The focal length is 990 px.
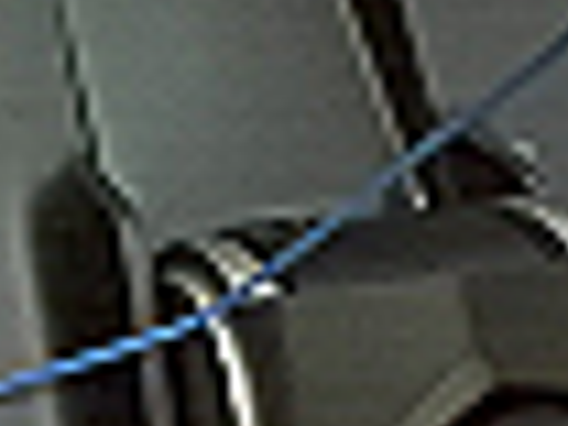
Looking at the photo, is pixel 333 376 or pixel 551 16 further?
pixel 551 16

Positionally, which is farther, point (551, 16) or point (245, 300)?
point (551, 16)

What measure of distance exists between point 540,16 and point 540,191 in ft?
0.350

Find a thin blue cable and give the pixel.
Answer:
(322, 234)

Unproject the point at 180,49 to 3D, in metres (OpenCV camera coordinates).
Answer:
(-0.055, -0.086, 0.520)

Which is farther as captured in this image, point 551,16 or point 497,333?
point 551,16

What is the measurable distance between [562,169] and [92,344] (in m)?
0.289

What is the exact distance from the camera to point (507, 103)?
1.868 feet

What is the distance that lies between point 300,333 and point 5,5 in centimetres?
21.7

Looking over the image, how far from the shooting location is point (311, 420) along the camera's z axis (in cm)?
35.1

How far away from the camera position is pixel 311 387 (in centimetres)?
35.0

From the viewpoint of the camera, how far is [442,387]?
1.039 ft

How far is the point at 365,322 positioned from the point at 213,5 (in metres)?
0.262

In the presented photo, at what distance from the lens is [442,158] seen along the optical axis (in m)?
0.547

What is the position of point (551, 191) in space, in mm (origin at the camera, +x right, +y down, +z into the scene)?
(139, -12, 571)

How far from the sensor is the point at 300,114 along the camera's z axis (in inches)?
21.28

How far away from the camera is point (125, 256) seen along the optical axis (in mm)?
396

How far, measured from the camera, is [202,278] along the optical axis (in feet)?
1.266
